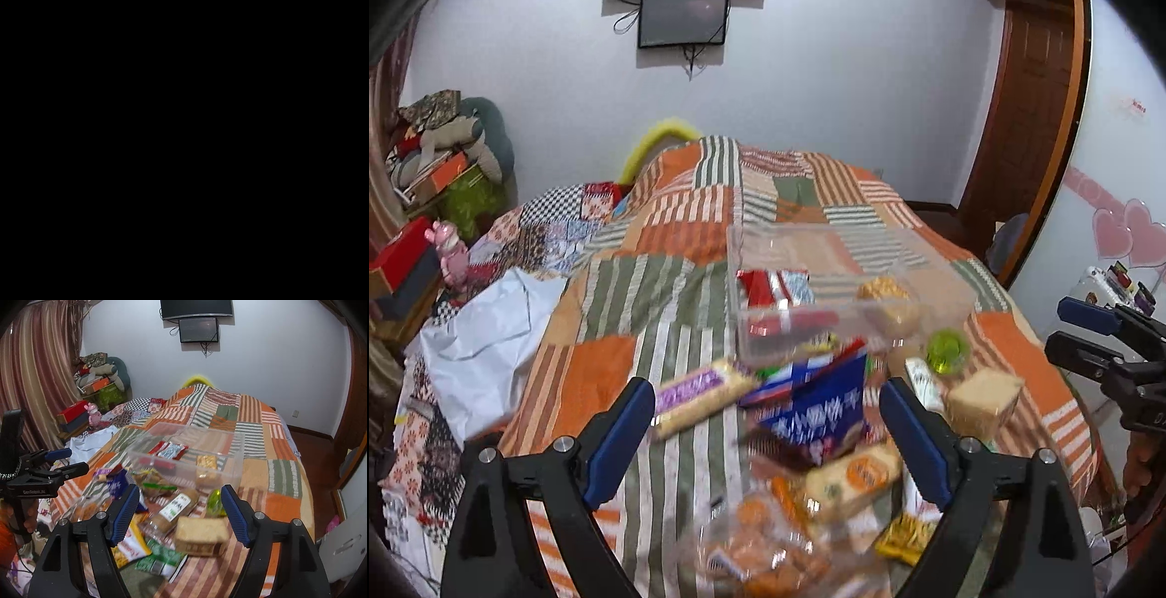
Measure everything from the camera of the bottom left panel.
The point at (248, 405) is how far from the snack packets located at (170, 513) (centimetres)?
The direct distance between the snack packets located at (170, 513) and the point at (248, 405) works out to 68 cm.
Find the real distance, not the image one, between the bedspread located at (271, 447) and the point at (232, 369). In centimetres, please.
From the bedspread located at (271, 447) to the point at (232, 369) it is 124 cm.
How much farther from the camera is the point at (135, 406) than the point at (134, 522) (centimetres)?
The offset in depth of the point at (135, 406) relative to the point at (134, 522) is 90 cm.
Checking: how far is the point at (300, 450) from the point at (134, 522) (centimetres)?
The estimated distance from the point at (134, 522) to the point at (300, 450) is 171 cm.
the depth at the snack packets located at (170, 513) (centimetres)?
The snack packets located at (170, 513) appear at a camera distance of 22 cm.
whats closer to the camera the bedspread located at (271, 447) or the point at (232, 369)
In the comparison between the bedspread located at (271, 447) and the point at (232, 369), the closer to the camera is the bedspread located at (271, 447).
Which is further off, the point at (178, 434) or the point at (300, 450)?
Between the point at (178, 434) and the point at (300, 450), the greater distance from the camera belongs to the point at (300, 450).
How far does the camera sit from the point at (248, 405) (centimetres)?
The depth at the point at (248, 405) is 66 cm.
